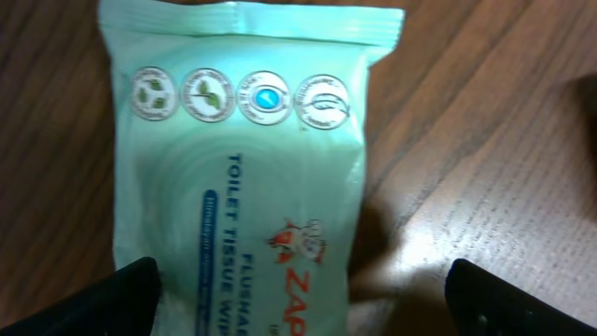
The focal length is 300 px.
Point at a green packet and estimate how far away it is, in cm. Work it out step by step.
Pixel: (196, 201)
Edges: (116, 166), (364, 172)
Apparent size = √((364 - 116)² + (172 - 166)²) = 248 px
Physical size ≈ 7.4 cm
Depth = focal length × physical size / apparent size = 300 × 7.4 / 248 = 9.0 cm
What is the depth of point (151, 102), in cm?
8.5
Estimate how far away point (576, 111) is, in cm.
11.5
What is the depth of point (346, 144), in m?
0.089
